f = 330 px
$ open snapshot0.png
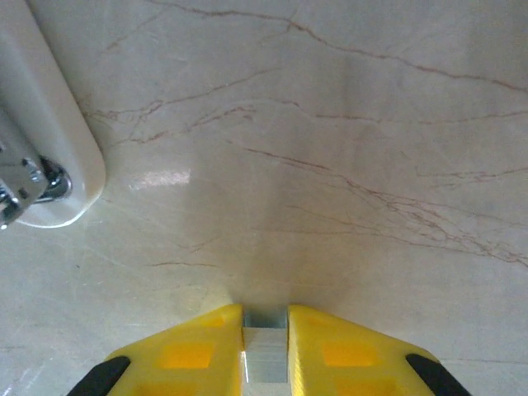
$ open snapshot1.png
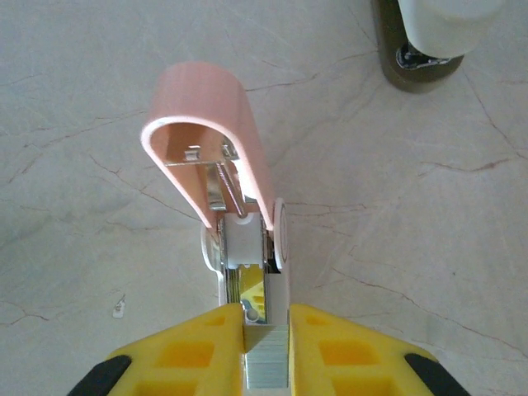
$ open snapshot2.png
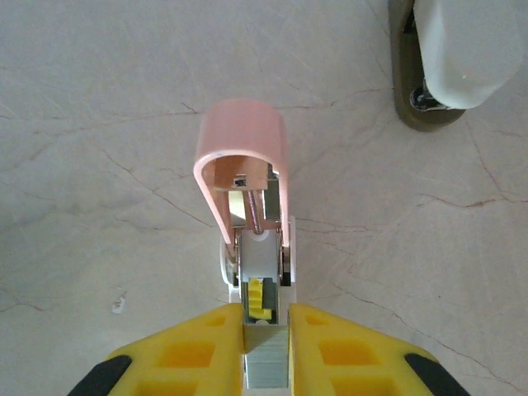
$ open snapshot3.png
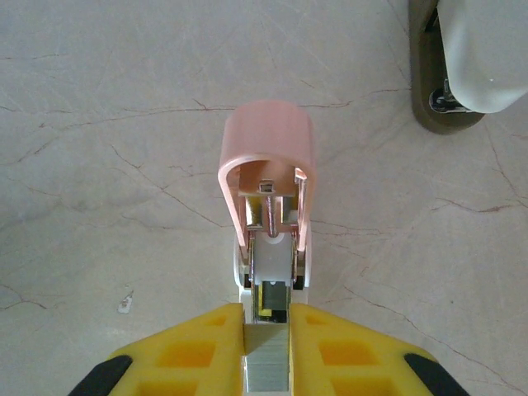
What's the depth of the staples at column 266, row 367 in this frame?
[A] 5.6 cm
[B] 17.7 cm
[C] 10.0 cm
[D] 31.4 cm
[C] 10.0 cm

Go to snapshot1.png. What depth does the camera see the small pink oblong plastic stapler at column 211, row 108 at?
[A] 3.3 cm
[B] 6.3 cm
[B] 6.3 cm

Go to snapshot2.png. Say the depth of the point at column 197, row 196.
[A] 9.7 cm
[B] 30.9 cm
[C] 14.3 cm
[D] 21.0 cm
[C] 14.3 cm

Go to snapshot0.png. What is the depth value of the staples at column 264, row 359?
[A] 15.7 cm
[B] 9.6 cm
[B] 9.6 cm

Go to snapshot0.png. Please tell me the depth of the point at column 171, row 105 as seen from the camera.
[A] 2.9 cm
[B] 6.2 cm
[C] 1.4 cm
[B] 6.2 cm

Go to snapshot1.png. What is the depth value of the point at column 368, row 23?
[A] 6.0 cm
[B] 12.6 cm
[B] 12.6 cm

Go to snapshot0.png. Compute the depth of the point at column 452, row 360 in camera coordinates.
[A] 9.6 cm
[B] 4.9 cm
[A] 9.6 cm

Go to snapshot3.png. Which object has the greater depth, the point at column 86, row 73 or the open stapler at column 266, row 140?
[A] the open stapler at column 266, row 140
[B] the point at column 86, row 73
[B] the point at column 86, row 73

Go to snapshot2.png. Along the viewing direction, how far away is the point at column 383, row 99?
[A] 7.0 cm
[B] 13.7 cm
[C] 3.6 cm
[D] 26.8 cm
[B] 13.7 cm

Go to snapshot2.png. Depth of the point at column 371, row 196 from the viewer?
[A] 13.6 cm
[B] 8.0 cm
[A] 13.6 cm

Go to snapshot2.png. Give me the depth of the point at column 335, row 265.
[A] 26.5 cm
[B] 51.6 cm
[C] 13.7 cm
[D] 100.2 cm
[C] 13.7 cm

